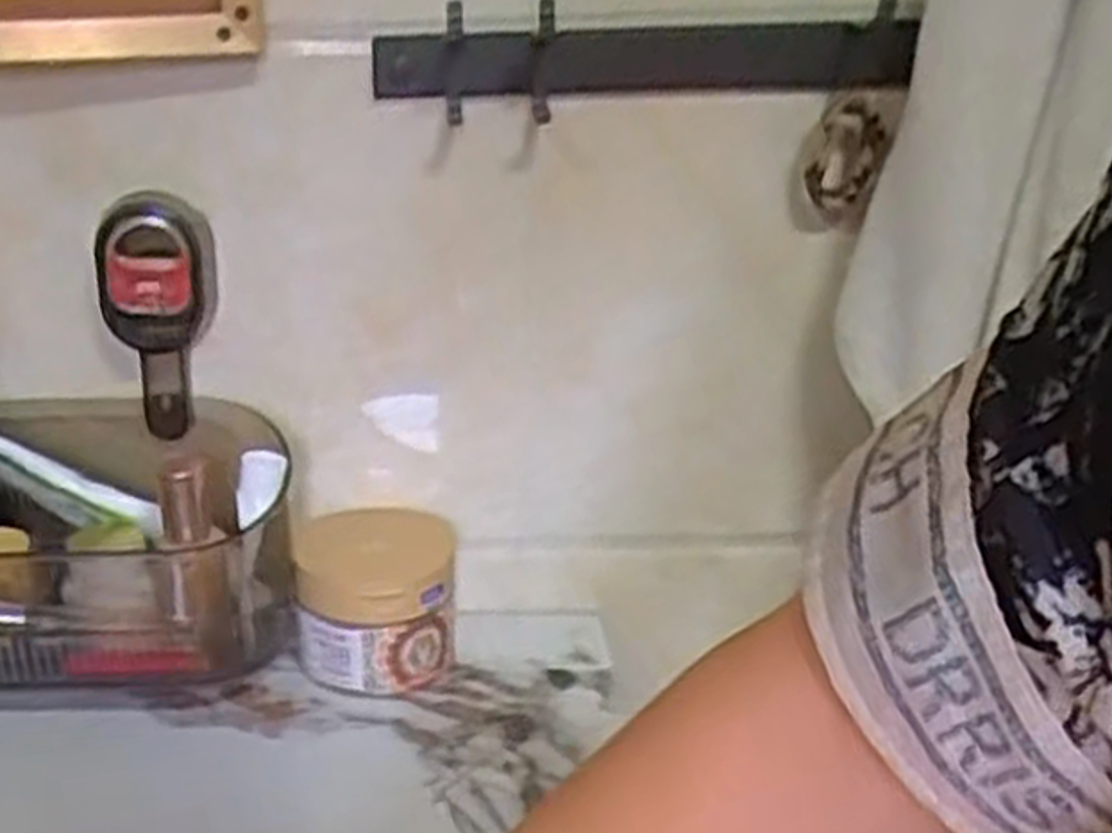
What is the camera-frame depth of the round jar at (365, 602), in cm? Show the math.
Edge pixels: (374, 506), (374, 697)
Physical size across the view ≈ 11.5 cm
Size in pixels = 697 − 506 = 191 px
Focal length ≈ 1350 px
Depth = focal length × physical size / size in pixels = 1350 × 11.5 / 191 = 81.3 cm
